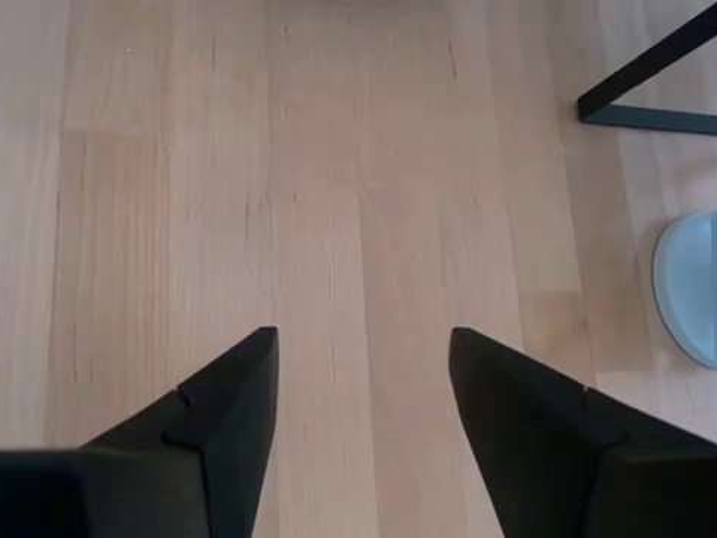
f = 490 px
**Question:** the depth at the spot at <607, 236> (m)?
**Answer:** 0.313

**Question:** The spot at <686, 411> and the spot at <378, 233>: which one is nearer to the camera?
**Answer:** spot at <378, 233>

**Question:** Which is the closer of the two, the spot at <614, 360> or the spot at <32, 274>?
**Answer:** spot at <32, 274>

